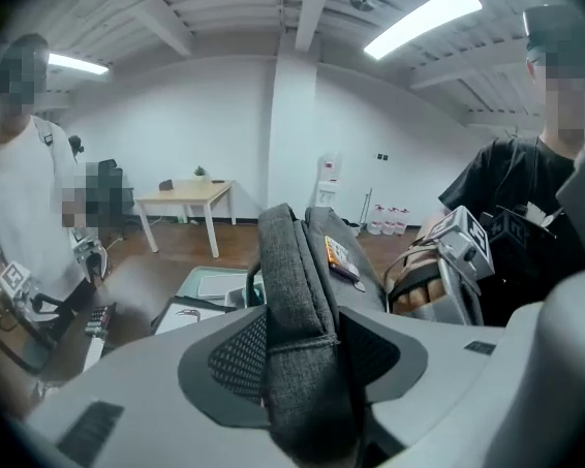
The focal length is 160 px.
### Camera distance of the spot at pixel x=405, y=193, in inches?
roughly 101.0 inches

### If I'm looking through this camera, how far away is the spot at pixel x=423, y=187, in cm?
roughly 251.6 centimeters

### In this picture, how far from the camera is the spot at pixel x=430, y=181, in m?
roughly 2.458 meters

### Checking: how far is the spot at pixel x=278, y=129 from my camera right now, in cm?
roughly 177.3 centimeters

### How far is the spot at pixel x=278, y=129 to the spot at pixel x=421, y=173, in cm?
roughly 279.2 centimeters

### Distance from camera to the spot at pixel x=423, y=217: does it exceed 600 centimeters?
no

